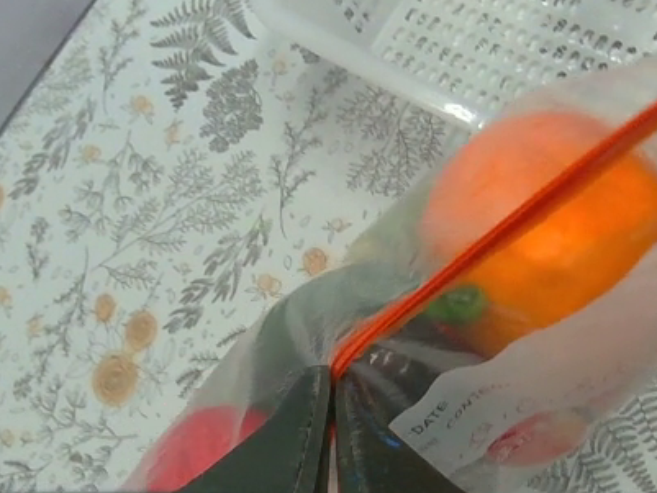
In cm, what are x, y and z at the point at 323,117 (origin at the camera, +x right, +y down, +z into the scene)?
(-0.3, -9.1, 46.8)

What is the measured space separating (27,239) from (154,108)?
0.15 m

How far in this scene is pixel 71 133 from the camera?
547 mm

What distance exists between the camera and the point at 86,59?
0.56m

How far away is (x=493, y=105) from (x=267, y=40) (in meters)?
0.18

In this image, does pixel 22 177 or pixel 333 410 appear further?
pixel 22 177

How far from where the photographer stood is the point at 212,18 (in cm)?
52.7

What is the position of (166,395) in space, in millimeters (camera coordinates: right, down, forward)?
(-115, 106, 451)

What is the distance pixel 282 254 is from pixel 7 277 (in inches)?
9.73

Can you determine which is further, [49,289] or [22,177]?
[22,177]

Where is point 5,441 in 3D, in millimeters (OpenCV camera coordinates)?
(-251, 152, 489)

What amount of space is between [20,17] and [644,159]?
550 millimetres

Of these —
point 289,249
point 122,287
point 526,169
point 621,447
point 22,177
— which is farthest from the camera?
point 22,177

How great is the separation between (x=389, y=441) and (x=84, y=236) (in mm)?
464

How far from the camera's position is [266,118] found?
48.4cm

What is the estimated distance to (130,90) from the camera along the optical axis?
1.761 feet

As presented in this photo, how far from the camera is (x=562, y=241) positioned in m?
0.16

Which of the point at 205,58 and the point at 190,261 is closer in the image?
the point at 190,261

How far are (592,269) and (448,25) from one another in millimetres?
332

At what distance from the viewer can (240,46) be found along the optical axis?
0.51m

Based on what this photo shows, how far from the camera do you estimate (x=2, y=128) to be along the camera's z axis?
59.5 centimetres

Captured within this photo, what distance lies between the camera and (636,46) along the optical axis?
401 mm

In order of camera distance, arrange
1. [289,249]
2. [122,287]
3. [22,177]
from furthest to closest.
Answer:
[22,177] → [122,287] → [289,249]
